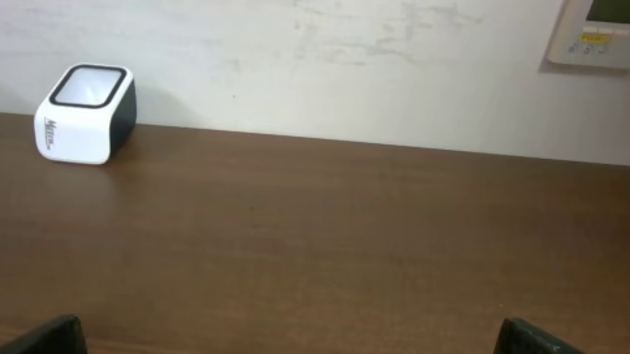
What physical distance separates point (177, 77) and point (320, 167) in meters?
0.242

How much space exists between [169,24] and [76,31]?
131 millimetres

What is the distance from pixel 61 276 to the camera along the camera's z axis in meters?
0.328

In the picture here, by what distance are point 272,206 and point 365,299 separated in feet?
0.509

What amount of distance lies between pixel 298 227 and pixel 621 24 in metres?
0.496

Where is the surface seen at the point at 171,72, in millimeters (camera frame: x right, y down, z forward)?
(-204, -148, 586)

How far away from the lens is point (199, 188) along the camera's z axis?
47.2 cm

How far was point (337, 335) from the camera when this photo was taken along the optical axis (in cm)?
31.2

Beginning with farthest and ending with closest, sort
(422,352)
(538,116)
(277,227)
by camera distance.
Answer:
(538,116) → (277,227) → (422,352)

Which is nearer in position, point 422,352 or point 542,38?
point 422,352

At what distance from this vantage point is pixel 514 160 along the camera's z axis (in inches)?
25.29

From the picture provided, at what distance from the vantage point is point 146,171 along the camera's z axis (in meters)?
0.495

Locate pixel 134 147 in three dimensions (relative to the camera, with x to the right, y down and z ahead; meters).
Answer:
(-0.239, -0.039, 0.545)

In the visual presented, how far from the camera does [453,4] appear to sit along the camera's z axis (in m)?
0.556

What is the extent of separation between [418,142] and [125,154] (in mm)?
416

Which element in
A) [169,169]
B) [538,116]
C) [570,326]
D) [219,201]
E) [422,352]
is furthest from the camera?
[538,116]

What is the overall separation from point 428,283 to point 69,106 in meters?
0.436

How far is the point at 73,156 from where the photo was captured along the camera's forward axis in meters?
0.481

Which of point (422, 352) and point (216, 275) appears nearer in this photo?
point (422, 352)

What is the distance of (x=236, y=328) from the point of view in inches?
11.99

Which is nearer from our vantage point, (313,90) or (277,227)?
(277,227)

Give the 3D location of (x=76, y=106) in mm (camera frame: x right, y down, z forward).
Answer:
(-280, -83, 476)

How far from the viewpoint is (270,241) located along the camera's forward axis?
15.79 inches
